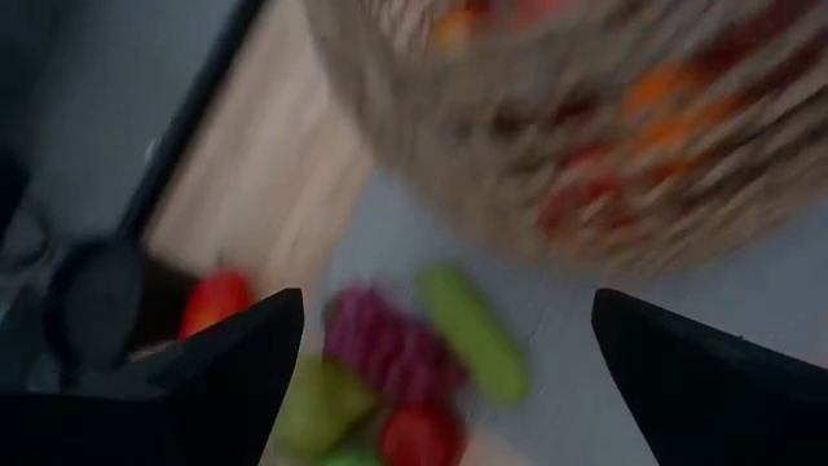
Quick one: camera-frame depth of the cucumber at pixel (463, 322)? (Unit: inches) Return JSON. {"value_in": 12.7}
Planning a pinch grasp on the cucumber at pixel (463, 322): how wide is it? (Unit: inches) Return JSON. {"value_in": 1.6}
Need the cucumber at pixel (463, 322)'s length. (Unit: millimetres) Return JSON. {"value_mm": 127}
